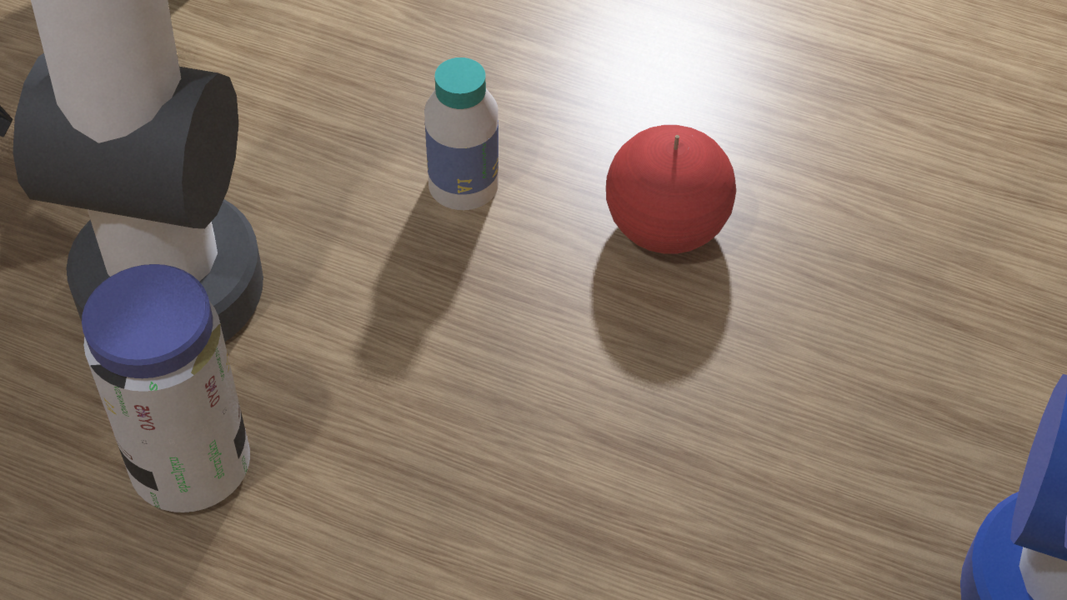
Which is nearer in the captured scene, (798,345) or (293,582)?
(293,582)

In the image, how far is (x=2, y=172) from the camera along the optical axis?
102.1 cm

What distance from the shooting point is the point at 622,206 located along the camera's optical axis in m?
0.951

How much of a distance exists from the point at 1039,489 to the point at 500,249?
14.99 inches

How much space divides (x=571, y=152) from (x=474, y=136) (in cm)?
10.2

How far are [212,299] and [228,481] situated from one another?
0.372 feet

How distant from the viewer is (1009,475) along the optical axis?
89.6cm

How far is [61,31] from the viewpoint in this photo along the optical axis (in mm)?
768

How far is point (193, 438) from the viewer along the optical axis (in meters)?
0.817

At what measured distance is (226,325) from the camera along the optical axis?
930 mm

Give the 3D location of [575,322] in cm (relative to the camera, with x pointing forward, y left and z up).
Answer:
(95.6, -2.5, -1.3)

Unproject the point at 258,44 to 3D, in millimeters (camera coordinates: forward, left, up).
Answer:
(1094, 187, 174)

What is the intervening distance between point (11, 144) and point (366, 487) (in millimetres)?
352

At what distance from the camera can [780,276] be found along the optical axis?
980 mm

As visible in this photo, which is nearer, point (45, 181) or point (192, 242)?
point (45, 181)

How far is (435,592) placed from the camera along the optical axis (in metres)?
0.847

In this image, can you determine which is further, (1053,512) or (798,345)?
(798,345)
